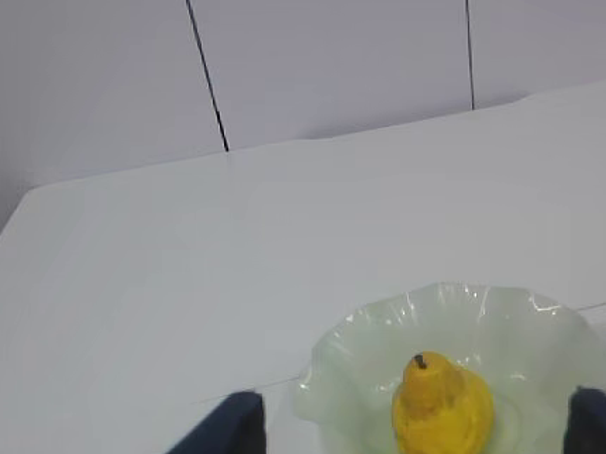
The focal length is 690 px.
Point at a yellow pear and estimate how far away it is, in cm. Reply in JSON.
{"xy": [443, 415], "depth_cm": 43.4}
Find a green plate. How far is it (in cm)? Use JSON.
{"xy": [557, 350], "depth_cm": 51.2}
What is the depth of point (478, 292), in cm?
56.4
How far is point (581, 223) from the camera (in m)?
0.749
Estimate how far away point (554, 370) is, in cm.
50.7
